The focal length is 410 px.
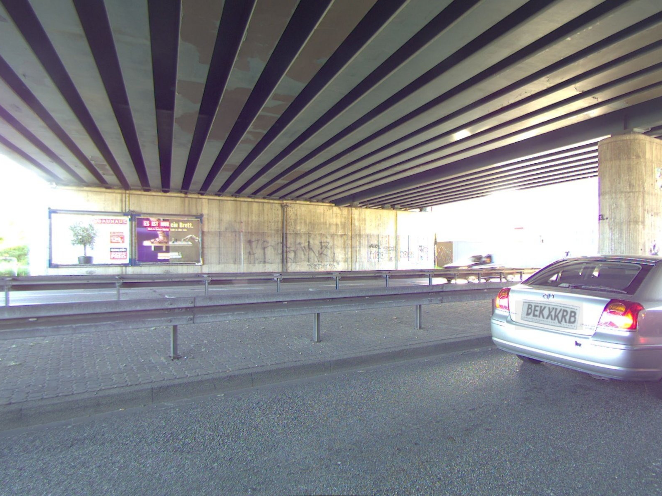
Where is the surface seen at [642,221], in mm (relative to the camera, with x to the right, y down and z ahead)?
(9341, -753, 12237)

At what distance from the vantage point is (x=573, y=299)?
4.23 meters

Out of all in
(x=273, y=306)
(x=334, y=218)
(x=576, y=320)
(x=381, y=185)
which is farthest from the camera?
(x=334, y=218)

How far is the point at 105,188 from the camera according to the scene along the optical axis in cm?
2246

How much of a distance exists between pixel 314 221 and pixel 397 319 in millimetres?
21729

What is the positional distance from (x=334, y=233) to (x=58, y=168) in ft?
55.6

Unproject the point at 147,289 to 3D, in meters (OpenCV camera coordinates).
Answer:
(-7.11, 1.54, 15.72)

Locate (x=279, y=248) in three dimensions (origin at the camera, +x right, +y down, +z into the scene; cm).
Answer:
(-350, 2, 2742)

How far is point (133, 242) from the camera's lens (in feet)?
75.2

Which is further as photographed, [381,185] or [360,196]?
[360,196]

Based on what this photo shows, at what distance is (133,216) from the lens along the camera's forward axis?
22.9 m

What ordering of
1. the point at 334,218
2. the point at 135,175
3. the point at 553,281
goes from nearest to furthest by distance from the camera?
the point at 553,281
the point at 135,175
the point at 334,218

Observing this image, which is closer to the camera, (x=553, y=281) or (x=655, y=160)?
(x=553, y=281)

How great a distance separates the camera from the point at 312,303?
17.9 feet

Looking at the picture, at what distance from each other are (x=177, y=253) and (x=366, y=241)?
13752 millimetres

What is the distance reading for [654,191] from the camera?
1270 centimetres

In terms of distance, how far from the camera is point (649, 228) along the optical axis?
12.5m

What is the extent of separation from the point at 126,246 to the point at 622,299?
23.6 metres

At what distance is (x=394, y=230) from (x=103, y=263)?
20.4m

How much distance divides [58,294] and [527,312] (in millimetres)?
14696

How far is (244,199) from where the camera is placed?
86.2 ft

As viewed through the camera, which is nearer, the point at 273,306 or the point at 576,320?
the point at 576,320

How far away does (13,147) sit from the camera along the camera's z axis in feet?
53.7
